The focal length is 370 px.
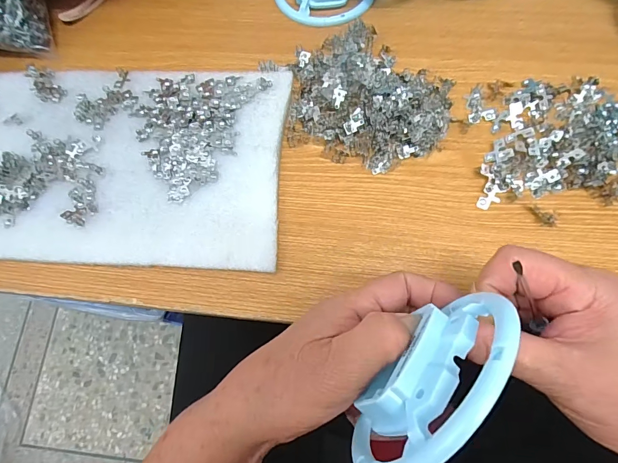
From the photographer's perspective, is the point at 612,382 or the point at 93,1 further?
the point at 93,1

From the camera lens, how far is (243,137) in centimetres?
31.4

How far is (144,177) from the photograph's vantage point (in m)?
0.31

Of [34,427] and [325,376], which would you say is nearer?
[325,376]

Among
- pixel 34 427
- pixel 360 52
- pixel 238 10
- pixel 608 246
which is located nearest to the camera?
pixel 608 246

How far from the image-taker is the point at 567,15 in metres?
0.35

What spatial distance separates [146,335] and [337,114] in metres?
0.97

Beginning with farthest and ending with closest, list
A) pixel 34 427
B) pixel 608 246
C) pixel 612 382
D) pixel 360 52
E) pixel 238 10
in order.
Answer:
pixel 34 427
pixel 238 10
pixel 360 52
pixel 608 246
pixel 612 382

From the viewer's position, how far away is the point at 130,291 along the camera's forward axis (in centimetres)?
28.4

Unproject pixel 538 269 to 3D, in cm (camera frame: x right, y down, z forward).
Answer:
(11.4, 1.9, 18.7)

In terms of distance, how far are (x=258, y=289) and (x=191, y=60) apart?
24.2cm

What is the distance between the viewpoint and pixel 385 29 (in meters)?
0.35

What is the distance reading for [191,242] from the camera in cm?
28.6

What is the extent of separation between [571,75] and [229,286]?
0.34m

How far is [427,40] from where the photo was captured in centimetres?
34.7

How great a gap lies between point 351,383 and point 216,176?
20.2cm

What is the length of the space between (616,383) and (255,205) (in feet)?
0.77

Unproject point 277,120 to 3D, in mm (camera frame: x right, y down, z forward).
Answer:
(-27, -97, 319)

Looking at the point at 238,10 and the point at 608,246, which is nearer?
the point at 608,246

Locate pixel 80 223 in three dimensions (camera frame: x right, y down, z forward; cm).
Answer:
(-18.8, -0.7, 29.7)

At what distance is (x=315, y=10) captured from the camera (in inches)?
14.46

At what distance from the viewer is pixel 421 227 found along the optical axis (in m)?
0.29

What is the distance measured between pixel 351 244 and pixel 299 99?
13.9 centimetres
